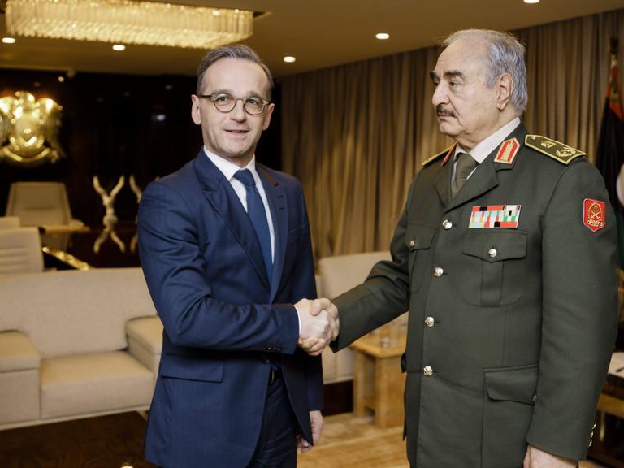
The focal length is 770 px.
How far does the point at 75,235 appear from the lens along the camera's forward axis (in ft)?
24.8

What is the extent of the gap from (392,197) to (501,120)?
6385 millimetres

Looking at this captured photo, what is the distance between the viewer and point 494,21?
19.7 ft

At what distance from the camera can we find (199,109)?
1824 mm

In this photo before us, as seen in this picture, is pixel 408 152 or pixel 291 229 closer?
pixel 291 229

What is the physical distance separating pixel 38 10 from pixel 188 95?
16.8 ft

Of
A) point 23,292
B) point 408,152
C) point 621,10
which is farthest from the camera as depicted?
point 408,152

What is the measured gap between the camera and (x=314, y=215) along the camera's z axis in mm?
9855

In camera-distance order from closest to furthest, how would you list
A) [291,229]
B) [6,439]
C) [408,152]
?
[291,229], [6,439], [408,152]

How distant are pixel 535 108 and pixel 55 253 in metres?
4.22

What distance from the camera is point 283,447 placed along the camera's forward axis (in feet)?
6.22

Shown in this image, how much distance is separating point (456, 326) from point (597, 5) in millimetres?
4443

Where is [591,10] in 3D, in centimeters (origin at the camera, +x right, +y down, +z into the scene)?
(207, -165, 561)

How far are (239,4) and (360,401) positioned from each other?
2.93 meters

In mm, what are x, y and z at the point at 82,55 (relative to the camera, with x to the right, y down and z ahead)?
(-2507, -1951, 8589)

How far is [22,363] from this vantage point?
372cm

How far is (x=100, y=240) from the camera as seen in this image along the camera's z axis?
7.39m

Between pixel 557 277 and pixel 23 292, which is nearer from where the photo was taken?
pixel 557 277

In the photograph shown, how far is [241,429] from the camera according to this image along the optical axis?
1773 mm

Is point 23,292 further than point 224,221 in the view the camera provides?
Yes

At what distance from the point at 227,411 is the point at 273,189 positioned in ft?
1.76

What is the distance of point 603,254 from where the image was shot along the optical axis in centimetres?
160

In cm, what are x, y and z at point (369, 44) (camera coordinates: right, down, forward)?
(55, -182, 737)
